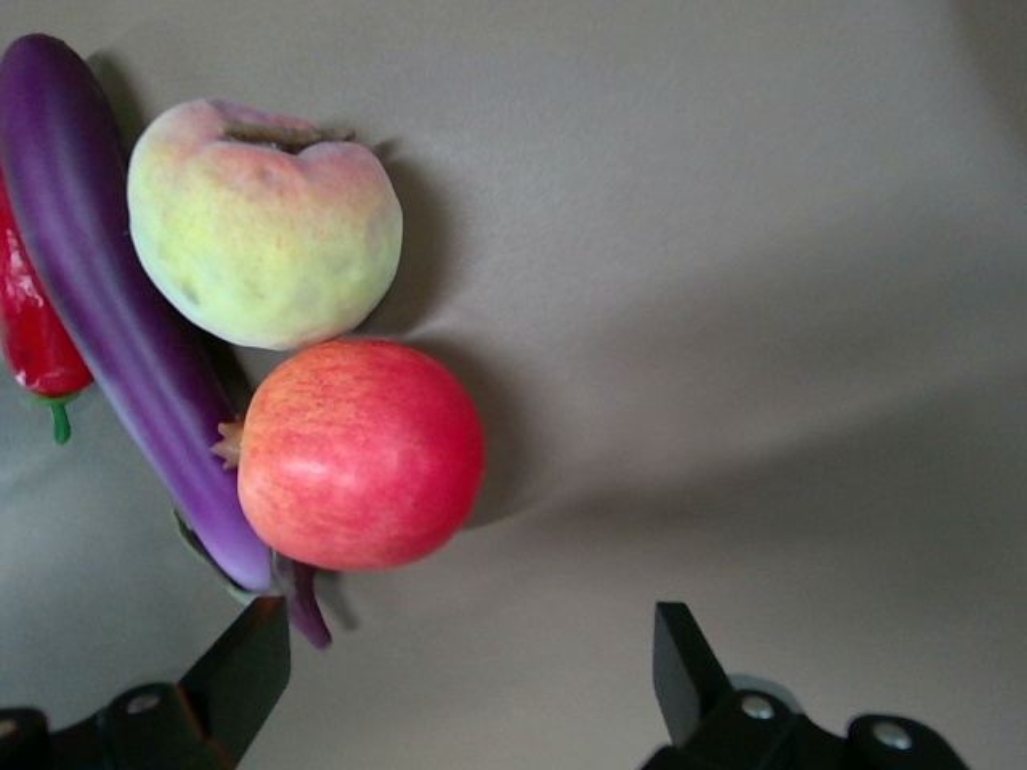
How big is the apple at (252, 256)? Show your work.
Physical size: about 7.3 cm
Opposite edges: (232, 343), (286, 116)
Size in pixels = sqrt((286 - 232)^2 + (343 - 116)^2) = 233 px
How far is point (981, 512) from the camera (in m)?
0.210
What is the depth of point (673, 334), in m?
0.219
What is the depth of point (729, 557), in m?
0.230
